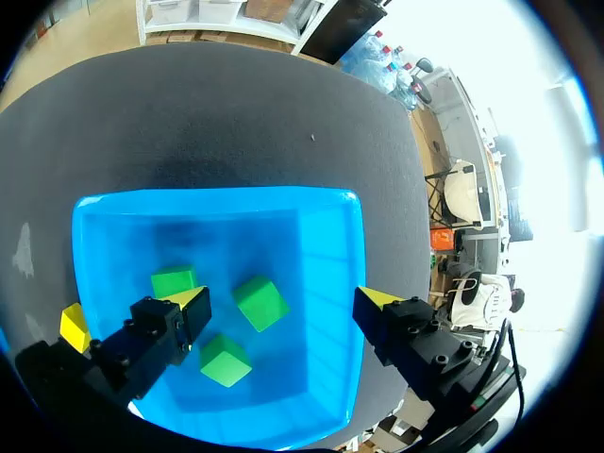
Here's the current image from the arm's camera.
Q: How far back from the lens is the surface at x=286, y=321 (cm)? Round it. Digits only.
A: 16
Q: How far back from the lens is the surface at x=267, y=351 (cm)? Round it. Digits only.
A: 16
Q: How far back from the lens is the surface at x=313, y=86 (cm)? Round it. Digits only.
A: 20
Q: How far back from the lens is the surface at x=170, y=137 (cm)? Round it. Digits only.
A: 14
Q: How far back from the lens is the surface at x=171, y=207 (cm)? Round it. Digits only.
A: 8
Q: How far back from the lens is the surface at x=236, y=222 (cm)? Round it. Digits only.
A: 16
